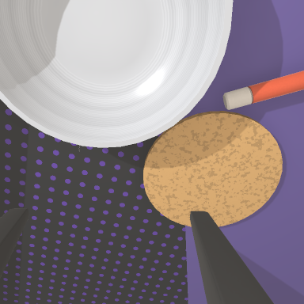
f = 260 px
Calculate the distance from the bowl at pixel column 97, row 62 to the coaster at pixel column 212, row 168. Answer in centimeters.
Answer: 9.7
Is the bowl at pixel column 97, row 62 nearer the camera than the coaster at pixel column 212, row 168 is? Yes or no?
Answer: yes
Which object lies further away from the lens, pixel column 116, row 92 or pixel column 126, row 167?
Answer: pixel column 126, row 167
